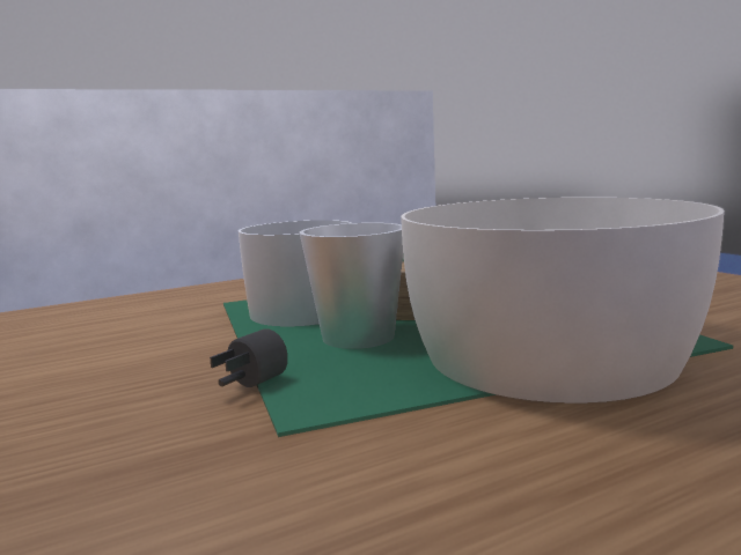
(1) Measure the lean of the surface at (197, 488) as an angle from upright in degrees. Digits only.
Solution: 90
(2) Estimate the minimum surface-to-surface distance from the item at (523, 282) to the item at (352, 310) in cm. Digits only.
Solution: 0.6
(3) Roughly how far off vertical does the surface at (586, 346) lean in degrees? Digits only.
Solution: 12
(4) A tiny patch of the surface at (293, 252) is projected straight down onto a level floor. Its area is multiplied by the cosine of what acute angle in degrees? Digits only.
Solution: 89
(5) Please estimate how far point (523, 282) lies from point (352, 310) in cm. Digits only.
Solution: 14.4
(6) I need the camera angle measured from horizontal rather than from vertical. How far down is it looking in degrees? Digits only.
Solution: 12
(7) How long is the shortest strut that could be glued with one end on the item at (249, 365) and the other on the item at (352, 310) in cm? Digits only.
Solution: 5.5
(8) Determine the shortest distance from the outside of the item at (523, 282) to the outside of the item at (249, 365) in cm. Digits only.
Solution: 8.0
